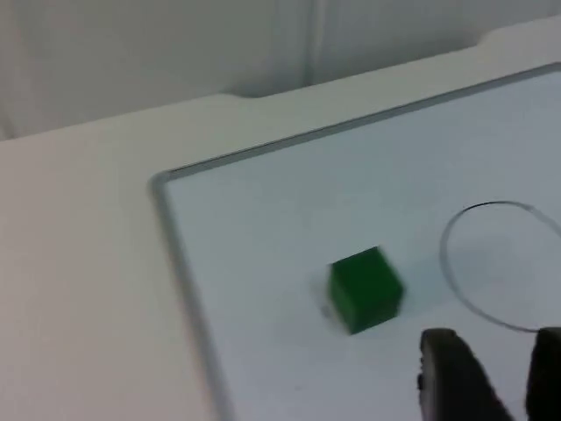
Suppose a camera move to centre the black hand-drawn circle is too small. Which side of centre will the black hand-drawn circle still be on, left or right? right
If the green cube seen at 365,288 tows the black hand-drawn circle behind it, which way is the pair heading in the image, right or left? left
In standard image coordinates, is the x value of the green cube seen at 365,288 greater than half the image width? yes
